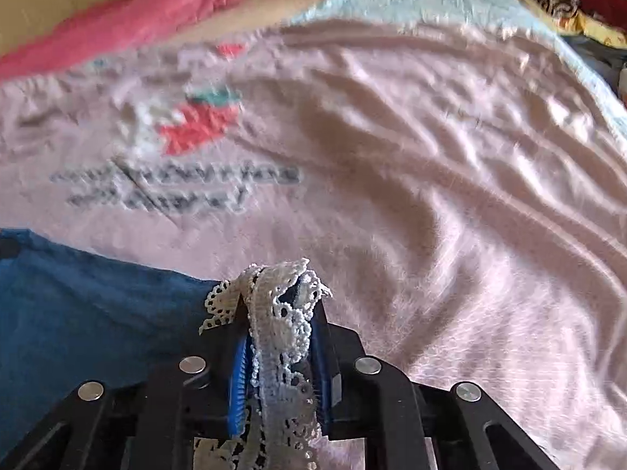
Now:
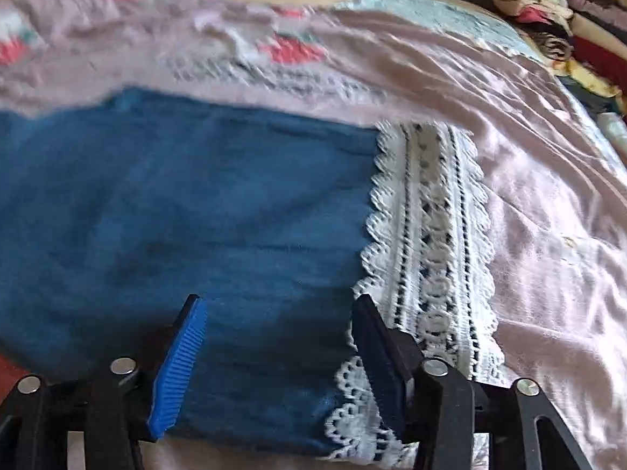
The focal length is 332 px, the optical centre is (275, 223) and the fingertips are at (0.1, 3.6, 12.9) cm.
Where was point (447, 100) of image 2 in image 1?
[382, 178]
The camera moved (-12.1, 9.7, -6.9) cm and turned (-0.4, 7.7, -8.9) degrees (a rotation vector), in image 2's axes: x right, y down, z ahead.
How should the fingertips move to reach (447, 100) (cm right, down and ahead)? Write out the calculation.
In image 1: (382, 178)
Lens distortion: too large to triangulate
Estimated depth: about 27.5 cm
Right of the camera: about 16.7 cm
Down from the camera: about -11.9 cm
From the fingertips = (right, down, depth) - fingertips = (16.7, -11.9, 27.5) - (0.1, 3.6, 12.9) = (16.6, -15.5, 14.6) cm
If I closed now, would that point be between the fingertips? no
